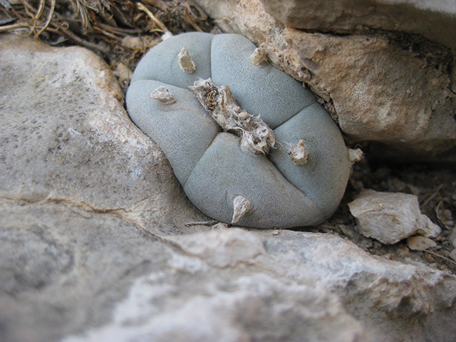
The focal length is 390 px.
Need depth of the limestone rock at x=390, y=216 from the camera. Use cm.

About 9.8 cm

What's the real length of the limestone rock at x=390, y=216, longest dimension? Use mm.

About 24 mm

